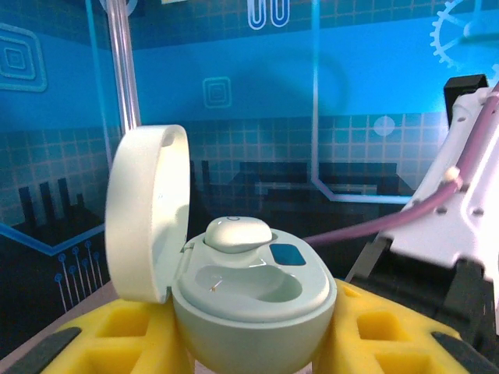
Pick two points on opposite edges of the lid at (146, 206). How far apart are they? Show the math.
True size ≈ 3.9 cm
Endpoints: (140, 301), (153, 125)
Apparent size = sqrt((153 - 140)^2 + (301 - 125)^2) = 176 px
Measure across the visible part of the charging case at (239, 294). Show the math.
True size ≈ 5.8 cm
Endpoints: (111, 174), (310, 360)
Apparent size = sqrt((310 - 111)^2 + (360 - 174)^2) = 272 px
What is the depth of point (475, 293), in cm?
14.6
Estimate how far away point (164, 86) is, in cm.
80.1
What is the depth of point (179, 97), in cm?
79.7
